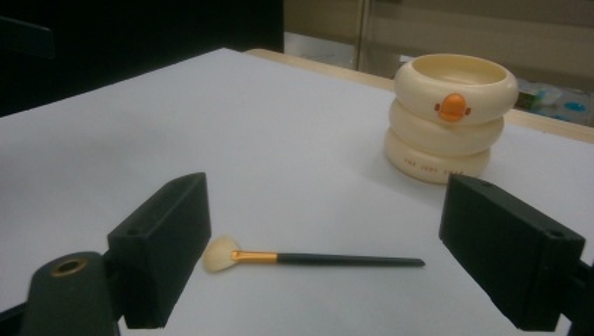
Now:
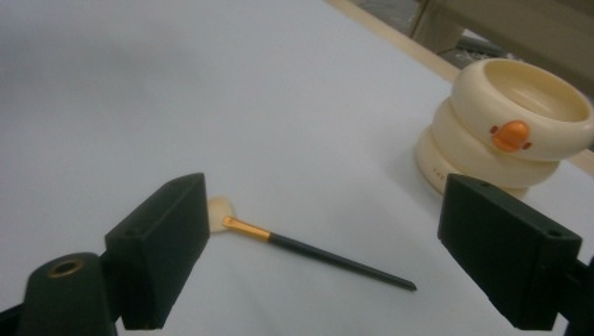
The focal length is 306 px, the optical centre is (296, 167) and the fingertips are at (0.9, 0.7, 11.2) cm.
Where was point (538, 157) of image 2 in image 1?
[482, 119]
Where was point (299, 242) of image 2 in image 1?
[305, 254]
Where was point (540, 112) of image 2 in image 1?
[468, 83]
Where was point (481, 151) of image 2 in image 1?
[436, 130]
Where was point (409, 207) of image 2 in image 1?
[394, 198]
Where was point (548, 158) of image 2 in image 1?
[491, 117]
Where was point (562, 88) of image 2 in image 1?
[480, 63]
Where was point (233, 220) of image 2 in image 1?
[239, 253]
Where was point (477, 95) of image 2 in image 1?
[414, 86]
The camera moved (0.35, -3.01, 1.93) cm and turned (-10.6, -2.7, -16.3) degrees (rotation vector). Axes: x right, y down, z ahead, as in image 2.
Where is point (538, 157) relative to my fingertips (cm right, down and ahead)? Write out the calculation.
In image 1: (482, 119)
Lens distortion: small
With the camera's turn undone = (482, 119) rotated by (10.6, 2.7, 16.3) degrees = (523, 118)
Disparity in y = 118 − 157 = -39 px
Pixels from centre = 118 − 167 = -49 px
Depth = (focal length × move down − pixels from centre × move ahead) ÷ disparity = (306 × (-3.01) − (-49) × 1.93) ÷ (-39) = (-921.06 − (-94.57)) ÷ (-39) = -826.49 ÷ (-39) = 21.2 cm
Right of the camera ≈ 17.0 cm
Down from the camera ≈ -0.7 cm
From the fingertips = (right, down, depth) − fingertips = (17.0, -0.7, 21.2) − (0.9, 0.7, 11.2) = (16.1, -1.4, 10.0) cm
Would the fingertips close on that exact spot? no
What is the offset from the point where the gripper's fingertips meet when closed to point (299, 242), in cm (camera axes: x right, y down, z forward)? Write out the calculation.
In image 1: (305, 254)
Lens distortion: small
With the camera's turn undone = (305, 254) rotated by (10.6, 2.7, 16.3) degrees = (303, 197)
Disparity in y = 197 − 242 = -45 px
Pixels from centre = 197 − 167 = 30 px
Depth = (focal length × move down − pixels from centre × move ahead) ÷ disparity = (306 × (-3.01) − 30 × 1.93) ÷ (-45) = (-921.06 − 57.9) ÷ (-45) = -978.96 ÷ (-45) = 21.8 cm
Right of the camera = (x − centre x) × depth ÷ focal length = (299 − 296) × 21.8 ÷ 306 = 0.2 cm
Down from the camera = (y − centre y) × depth ÷ focal length = (242 − 167) × 21.8 ÷ 306 = 5.3 cm
From the fingertips = (right, down, depth) − fingertips = (0.2, 5.3, 21.8) − (0.9, 0.7, 11.2) = (-0.7, 4.6, 10.6) cm
Would the fingertips close on that exact spot? no
